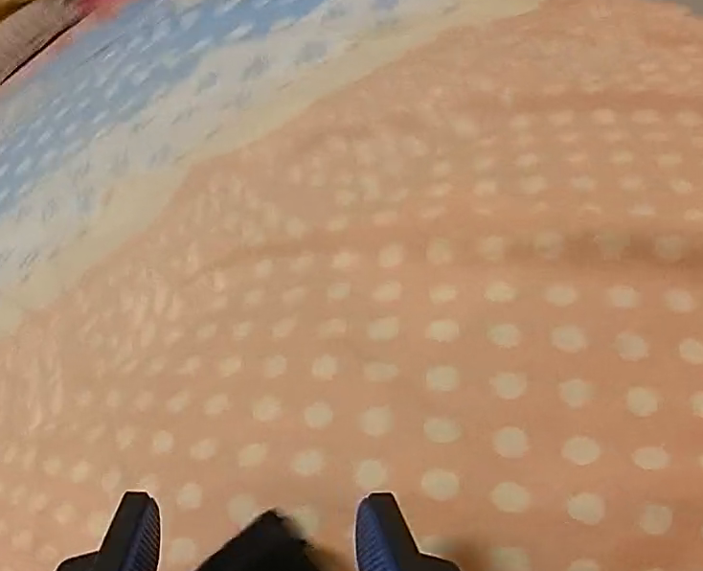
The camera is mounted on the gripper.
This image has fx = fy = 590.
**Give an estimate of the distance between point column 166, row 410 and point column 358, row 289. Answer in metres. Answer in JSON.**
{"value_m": 0.088}

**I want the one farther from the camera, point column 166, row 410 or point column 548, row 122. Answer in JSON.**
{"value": "point column 548, row 122"}

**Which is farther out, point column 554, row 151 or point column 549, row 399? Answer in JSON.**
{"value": "point column 554, row 151"}

